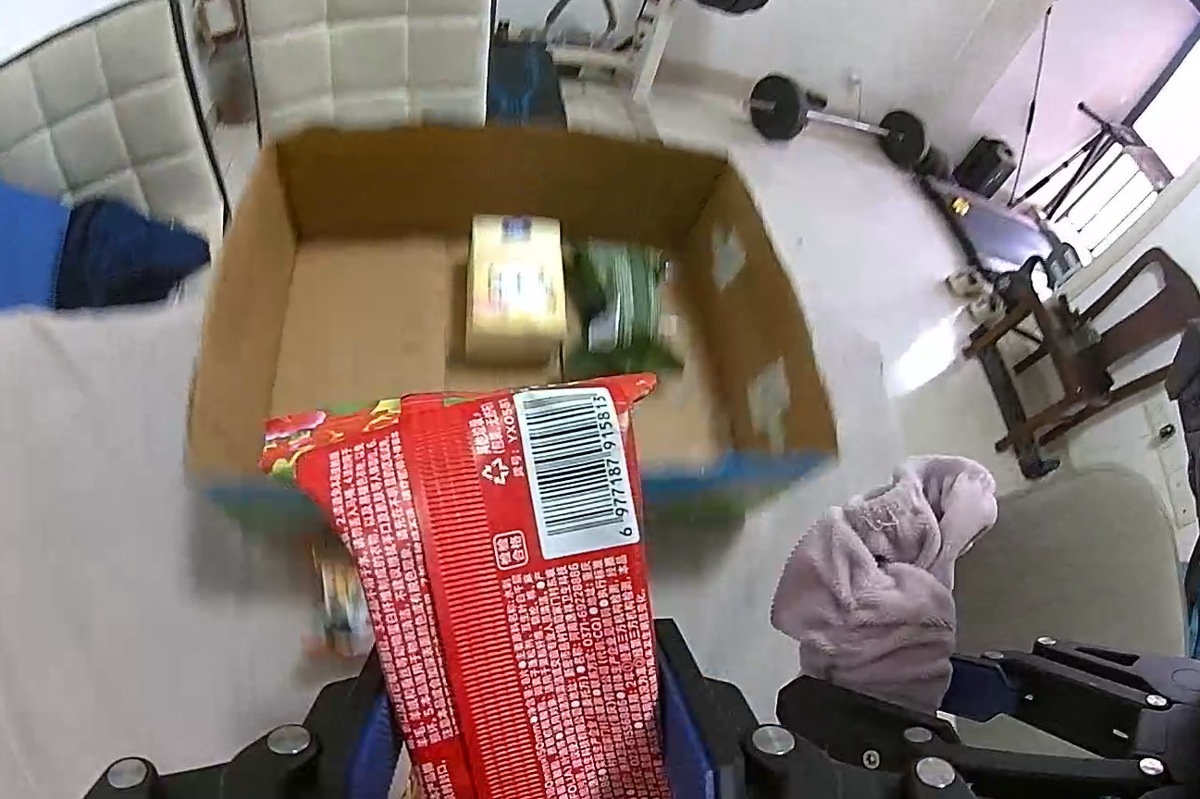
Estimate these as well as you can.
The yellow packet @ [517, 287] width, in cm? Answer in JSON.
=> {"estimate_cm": 6.6}
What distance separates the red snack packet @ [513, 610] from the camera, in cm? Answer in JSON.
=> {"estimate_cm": 9.2}
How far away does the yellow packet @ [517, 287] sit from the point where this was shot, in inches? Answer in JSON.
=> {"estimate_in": 14.2}
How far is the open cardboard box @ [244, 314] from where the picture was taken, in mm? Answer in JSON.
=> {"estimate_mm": 315}
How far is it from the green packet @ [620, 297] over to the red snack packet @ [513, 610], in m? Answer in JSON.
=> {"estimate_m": 0.311}
